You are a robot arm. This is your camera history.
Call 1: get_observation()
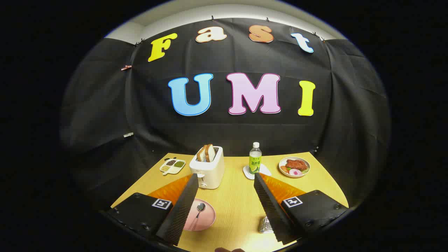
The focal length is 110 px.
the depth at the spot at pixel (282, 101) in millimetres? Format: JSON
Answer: {"value_mm": 684}
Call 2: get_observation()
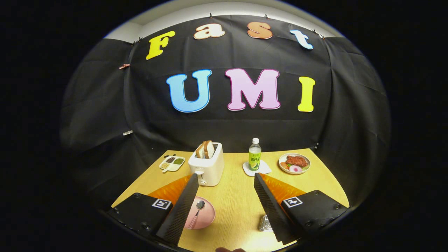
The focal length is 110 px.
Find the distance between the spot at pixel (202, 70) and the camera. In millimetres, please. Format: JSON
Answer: {"value_mm": 648}
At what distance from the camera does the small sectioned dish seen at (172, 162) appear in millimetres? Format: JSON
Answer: {"value_mm": 692}
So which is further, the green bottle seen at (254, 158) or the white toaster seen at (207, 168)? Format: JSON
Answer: {"value": "green bottle"}
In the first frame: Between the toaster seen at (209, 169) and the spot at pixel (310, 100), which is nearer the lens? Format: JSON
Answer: {"value": "toaster seen at (209, 169)"}
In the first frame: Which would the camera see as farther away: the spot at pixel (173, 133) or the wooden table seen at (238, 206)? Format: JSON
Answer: {"value": "spot at pixel (173, 133)"}
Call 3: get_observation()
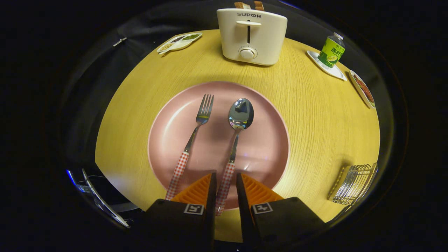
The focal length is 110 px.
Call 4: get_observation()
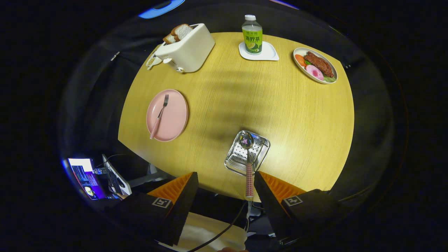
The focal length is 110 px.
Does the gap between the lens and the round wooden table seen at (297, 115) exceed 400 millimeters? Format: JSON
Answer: {"value": false}
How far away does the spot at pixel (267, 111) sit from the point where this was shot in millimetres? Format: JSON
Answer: {"value_mm": 315}
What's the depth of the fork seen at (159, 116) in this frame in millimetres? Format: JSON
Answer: {"value_mm": 377}
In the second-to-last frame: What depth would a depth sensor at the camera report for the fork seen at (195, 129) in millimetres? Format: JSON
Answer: {"value_mm": 169}
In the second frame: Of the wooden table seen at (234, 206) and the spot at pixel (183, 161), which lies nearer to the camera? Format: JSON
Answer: {"value": "wooden table seen at (234, 206)"}
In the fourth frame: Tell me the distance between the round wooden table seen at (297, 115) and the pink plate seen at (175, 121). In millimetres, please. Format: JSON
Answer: {"value_mm": 401}
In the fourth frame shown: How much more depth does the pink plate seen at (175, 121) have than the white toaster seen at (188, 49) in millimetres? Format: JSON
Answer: {"value_mm": 129}
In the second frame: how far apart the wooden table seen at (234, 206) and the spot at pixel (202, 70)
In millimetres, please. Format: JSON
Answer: {"value_mm": 874}
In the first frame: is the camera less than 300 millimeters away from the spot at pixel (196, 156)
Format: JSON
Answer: {"value": false}
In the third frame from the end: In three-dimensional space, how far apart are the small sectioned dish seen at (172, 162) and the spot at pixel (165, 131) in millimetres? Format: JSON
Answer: {"value_mm": 321}
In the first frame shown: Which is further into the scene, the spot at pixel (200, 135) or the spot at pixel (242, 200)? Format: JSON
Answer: {"value": "spot at pixel (200, 135)"}
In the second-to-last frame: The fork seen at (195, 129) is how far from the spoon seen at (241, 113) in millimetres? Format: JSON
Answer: {"value_mm": 74}
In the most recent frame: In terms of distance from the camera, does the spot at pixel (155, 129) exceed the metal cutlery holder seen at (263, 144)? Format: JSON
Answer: {"value": true}
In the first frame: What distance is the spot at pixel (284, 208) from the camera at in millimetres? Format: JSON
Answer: {"value_mm": 62}
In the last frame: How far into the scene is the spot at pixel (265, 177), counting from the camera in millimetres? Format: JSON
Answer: {"value_mm": 121}
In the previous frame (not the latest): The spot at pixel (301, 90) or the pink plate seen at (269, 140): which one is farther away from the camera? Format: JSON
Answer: {"value": "spot at pixel (301, 90)"}
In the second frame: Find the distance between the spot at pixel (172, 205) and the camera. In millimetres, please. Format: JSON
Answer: {"value_mm": 65}
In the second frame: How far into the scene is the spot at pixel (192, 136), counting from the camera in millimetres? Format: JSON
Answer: {"value_mm": 843}
